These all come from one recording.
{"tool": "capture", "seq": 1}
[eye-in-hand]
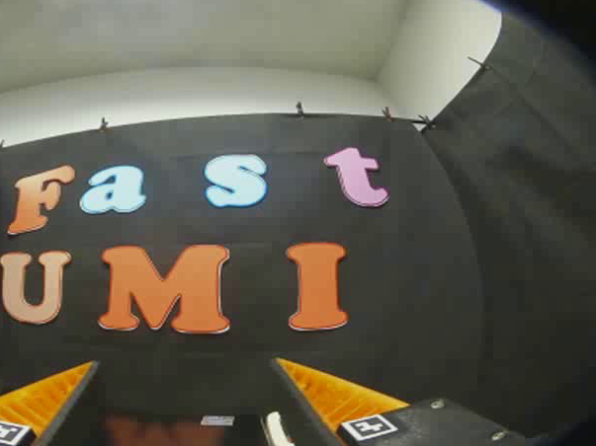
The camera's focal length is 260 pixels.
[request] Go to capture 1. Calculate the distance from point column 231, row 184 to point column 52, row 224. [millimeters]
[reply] 688 millimeters.
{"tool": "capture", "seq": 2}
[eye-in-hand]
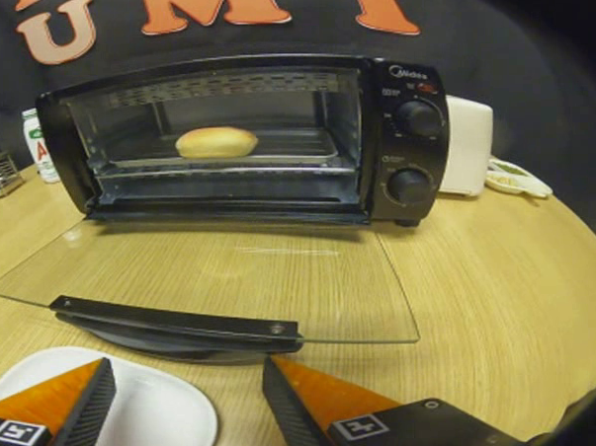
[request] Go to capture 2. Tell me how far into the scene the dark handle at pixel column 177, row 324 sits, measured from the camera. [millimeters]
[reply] 139 millimeters.
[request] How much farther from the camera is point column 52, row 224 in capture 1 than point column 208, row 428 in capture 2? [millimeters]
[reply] 473 millimeters.
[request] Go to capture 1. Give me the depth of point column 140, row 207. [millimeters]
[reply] 762 millimeters.
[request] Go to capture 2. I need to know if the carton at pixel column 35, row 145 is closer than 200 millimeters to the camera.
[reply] No.
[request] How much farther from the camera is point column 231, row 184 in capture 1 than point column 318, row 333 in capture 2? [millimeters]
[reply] 731 millimeters.
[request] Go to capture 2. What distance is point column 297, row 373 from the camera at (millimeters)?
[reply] 121 millimeters.
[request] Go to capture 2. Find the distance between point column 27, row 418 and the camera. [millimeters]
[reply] 33 millimeters.
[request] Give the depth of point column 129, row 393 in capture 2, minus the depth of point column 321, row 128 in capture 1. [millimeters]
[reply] -1049 millimeters.
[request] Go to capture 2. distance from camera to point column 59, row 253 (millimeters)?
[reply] 194 millimeters.
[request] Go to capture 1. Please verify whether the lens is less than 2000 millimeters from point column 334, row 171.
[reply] Yes.
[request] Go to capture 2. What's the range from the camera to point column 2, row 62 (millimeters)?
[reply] 275 millimeters.
